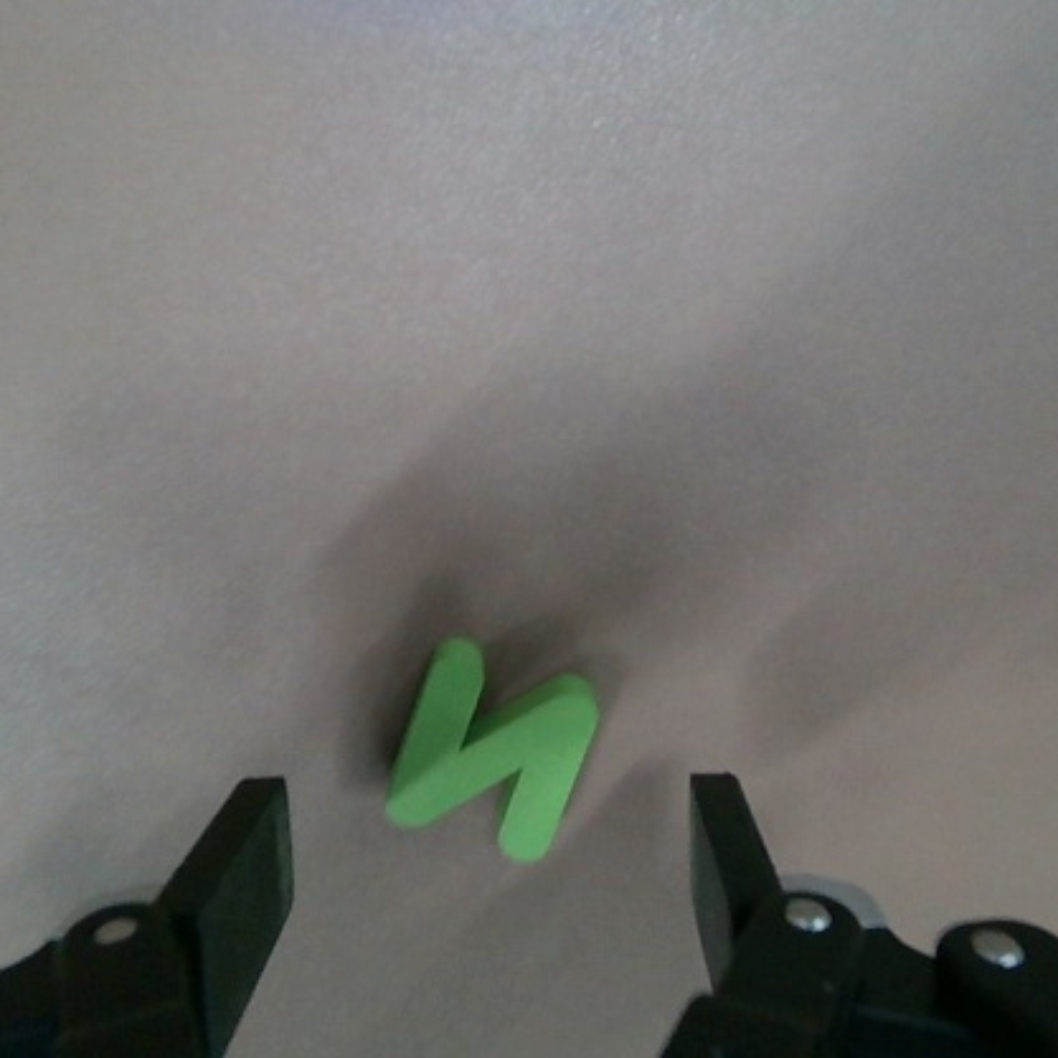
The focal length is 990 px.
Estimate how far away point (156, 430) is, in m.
0.162
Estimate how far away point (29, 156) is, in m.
0.154
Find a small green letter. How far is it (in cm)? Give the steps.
Location: (534, 742)
Opposite edges: (408, 724), (574, 778)
Size in the image = √((574 − 408)² + (778 − 724)²) = 175 px
Real size ≈ 3.0 cm
Distance = focal length × real size / size in the image = 990 × 3.0 / 175 = 17.0 cm
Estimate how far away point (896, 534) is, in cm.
17.3
